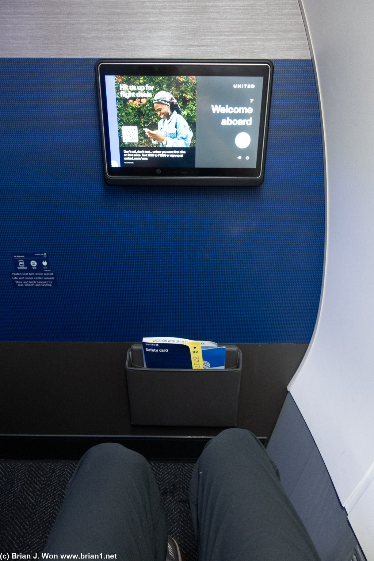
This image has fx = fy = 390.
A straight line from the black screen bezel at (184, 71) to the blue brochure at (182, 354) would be 542mm long.
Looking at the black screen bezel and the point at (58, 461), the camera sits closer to the black screen bezel.
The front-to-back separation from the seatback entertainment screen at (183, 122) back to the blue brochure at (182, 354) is 147mm.
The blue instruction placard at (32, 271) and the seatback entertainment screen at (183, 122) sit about 431mm from each other.
